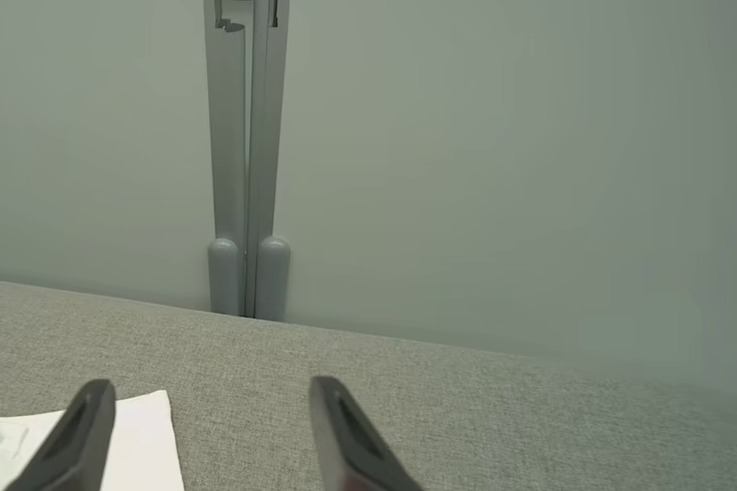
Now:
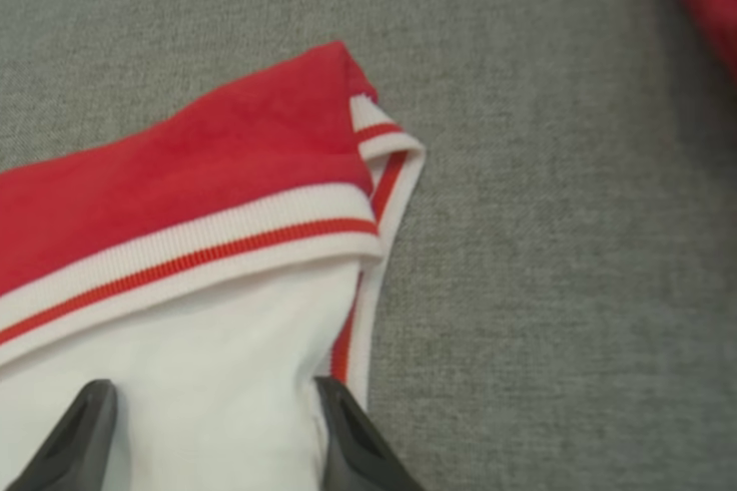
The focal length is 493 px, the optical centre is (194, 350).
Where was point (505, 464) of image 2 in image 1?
out of view
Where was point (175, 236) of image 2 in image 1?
out of view
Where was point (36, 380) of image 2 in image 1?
out of view
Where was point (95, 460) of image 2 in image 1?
on the gripper
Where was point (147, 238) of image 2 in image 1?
out of view
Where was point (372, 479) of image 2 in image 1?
on the gripper
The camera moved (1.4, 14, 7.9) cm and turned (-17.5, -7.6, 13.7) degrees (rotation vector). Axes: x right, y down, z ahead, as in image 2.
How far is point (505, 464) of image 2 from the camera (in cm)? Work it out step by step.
Match in image 1: out of view, so can't triangulate
Depth by eye ≈ 8.5 cm
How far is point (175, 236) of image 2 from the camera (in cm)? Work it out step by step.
Match in image 1: out of view, so can't triangulate
Depth by eye ≈ 10.5 cm
